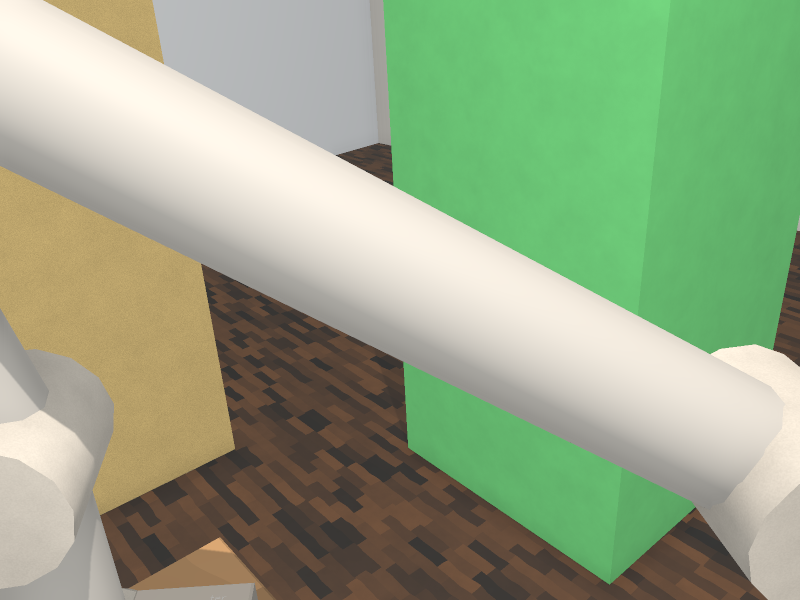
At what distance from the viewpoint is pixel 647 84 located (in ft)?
3.232

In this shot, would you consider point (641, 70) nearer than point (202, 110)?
No

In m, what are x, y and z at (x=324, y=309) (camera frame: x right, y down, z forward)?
(-0.026, 0.003, 0.248)

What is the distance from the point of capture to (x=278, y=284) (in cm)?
24.4

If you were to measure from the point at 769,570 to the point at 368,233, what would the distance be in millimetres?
189

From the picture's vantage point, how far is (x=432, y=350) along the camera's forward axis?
0.251m

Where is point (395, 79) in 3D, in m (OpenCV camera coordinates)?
(-0.008, -0.412, 1.373)

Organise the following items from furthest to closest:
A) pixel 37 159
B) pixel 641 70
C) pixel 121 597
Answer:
pixel 641 70 > pixel 121 597 > pixel 37 159

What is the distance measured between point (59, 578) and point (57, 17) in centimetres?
24.0

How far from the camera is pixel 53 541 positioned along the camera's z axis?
301 mm

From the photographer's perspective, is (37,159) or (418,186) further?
(418,186)

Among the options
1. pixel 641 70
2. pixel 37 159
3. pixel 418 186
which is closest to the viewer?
pixel 37 159

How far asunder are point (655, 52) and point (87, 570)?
0.905 metres

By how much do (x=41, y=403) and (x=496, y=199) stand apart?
40.74 inches

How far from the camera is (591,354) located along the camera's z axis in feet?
0.832

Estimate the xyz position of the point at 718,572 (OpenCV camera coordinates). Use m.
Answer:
(0.603, 0.516, 1.388)

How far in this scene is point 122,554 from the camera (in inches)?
59.34

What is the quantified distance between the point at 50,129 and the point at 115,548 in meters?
1.500

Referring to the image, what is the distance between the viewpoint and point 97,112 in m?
0.222

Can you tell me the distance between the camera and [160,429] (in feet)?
5.393

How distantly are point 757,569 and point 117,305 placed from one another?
1412 mm

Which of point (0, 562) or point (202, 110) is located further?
point (0, 562)

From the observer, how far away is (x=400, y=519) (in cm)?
155.8
